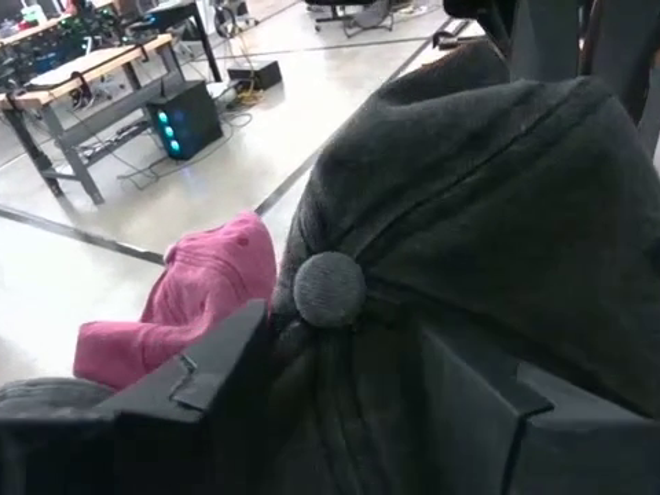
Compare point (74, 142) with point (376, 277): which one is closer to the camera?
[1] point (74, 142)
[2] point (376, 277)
2
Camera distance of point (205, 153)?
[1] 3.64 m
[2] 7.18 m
1
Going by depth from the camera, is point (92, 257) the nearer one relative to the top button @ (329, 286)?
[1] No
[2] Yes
1
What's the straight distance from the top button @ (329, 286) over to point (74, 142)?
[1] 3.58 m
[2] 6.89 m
1
